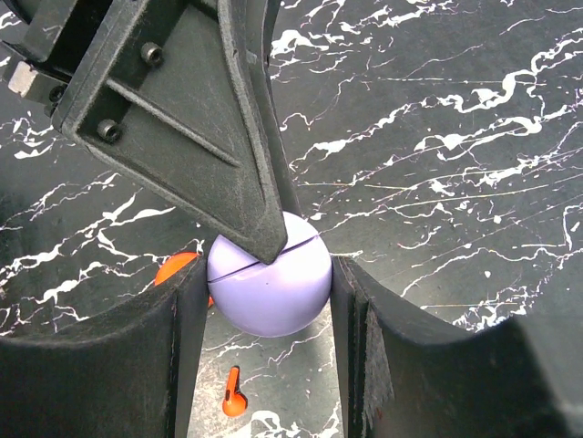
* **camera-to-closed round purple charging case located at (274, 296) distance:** 13.0 centimetres
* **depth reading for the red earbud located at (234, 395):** 26.0 centimetres
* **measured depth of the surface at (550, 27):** 35.9 centimetres
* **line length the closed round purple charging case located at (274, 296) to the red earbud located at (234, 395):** 16.8 centimetres
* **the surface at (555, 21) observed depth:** 36.1 centimetres
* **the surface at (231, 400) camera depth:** 25.6 centimetres
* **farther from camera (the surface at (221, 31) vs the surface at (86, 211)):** the surface at (86, 211)
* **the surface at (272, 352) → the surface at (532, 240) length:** 23.3 centimetres
